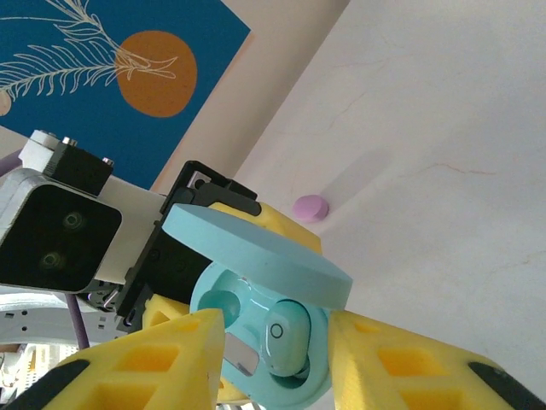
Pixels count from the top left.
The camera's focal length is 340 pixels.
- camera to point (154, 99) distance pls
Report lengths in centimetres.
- 67.2 cm
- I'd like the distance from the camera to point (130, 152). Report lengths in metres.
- 0.693 m
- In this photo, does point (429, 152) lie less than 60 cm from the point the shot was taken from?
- yes
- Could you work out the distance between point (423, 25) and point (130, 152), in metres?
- 0.596 m
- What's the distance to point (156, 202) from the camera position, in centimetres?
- 17.7 cm
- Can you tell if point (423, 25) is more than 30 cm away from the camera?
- yes
